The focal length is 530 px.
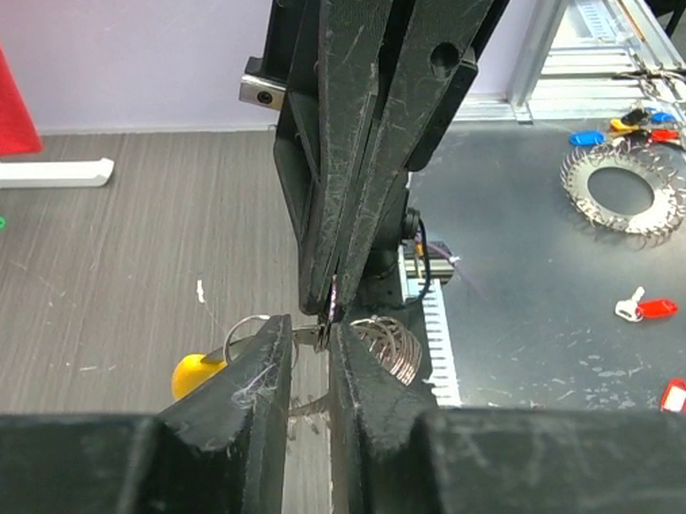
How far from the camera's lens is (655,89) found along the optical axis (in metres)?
0.861

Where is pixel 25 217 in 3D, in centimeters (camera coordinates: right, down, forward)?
(-42.3, -5.3, 68.0)

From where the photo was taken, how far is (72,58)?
2.388ft

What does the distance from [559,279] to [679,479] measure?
661 mm

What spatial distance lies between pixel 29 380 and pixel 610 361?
635 mm

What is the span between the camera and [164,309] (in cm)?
61.0

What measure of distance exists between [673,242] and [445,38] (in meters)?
0.667

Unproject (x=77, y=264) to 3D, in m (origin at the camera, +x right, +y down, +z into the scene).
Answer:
(-0.329, 0.009, 0.640)

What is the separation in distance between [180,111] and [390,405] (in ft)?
2.586

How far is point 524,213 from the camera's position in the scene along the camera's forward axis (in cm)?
70.9

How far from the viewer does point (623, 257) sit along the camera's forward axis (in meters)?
0.672

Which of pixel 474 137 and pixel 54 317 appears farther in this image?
pixel 474 137

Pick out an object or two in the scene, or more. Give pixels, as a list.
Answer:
- keyring [394,346]
- toothed ring [623,192]

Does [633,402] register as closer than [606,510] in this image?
No

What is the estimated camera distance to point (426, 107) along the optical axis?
151mm

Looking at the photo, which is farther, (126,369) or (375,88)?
(126,369)

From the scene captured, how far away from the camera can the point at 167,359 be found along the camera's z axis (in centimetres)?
57.4

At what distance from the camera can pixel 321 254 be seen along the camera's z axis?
0.151m
